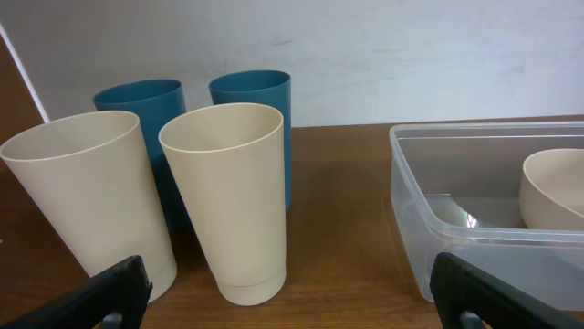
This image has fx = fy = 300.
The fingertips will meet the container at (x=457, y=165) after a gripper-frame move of 8 inches to the right, 4 inches down and 10 inches forward.
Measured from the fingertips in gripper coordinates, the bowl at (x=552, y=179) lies 12 inches to the right, 4 inches down and 9 inches forward.
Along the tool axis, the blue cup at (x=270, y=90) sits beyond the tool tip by 9 inches.
